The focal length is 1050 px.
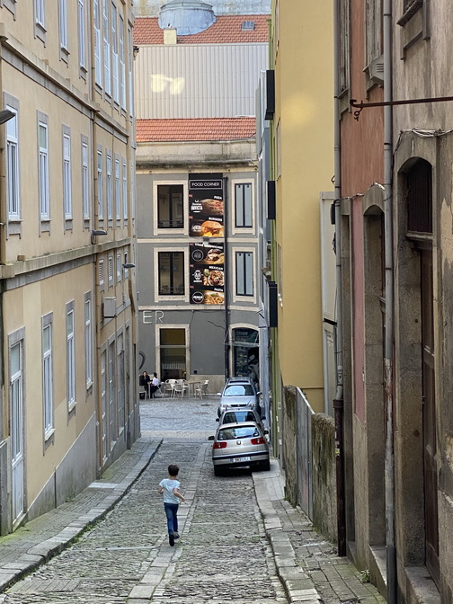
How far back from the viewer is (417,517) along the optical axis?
886cm

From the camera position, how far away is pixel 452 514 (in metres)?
6.79

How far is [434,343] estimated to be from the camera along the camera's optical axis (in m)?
7.45

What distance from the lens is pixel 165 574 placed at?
1254 cm

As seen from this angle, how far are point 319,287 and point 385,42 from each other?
13076 mm

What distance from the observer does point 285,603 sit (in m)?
10.2

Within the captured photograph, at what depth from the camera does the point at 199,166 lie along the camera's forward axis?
154 feet

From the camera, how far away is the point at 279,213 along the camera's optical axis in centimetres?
2389

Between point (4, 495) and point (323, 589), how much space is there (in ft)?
16.7

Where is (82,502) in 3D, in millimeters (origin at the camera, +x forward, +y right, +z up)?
(19337, -2645, -3673)

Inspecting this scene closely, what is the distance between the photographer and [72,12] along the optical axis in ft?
68.3

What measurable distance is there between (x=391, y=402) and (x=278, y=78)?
1565cm

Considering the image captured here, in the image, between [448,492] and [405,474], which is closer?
[448,492]

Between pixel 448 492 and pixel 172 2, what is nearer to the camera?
pixel 448 492

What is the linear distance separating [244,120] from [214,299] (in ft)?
29.8

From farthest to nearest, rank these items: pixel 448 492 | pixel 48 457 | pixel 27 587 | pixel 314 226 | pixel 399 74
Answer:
pixel 314 226 > pixel 48 457 > pixel 27 587 > pixel 399 74 > pixel 448 492

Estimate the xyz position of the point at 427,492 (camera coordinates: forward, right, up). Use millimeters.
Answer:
(8722, 1637, -1554)

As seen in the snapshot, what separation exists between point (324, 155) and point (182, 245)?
2563 cm

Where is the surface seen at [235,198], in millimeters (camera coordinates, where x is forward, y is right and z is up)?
(46575, 423, 4631)

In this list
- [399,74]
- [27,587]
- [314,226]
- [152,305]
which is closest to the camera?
[399,74]

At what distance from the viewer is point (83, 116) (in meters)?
22.2

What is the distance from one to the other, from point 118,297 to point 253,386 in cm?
918

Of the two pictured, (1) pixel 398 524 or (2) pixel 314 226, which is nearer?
(1) pixel 398 524
